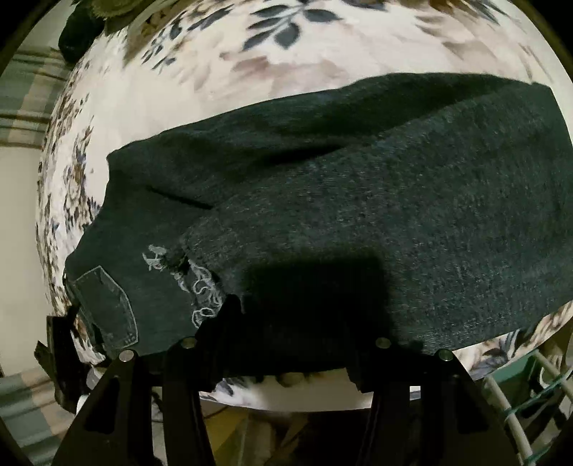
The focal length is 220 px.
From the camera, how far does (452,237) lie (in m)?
0.088

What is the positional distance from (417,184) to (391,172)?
15mm

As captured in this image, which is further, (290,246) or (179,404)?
(290,246)

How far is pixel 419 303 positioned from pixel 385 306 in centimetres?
1.9

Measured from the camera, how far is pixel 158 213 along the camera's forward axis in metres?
0.147

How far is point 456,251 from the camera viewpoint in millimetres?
88

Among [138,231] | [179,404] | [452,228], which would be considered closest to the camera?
[179,404]

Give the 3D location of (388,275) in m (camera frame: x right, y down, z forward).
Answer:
(0.053, 0.017, 0.103)

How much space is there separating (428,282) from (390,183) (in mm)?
54

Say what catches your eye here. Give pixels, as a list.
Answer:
- frayed hem (193,283)
- back pocket (107,308)
- floral bedspread (251,72)
- wire basket (537,402)

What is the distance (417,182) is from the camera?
0.303 ft

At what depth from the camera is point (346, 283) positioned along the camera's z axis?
11.0 cm

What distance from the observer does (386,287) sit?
0.103 m

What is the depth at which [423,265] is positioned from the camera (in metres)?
0.095

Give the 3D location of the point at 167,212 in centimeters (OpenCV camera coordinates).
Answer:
(-8.5, -2.2, 14.4)

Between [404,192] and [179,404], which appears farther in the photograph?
[404,192]

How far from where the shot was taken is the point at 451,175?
87 millimetres
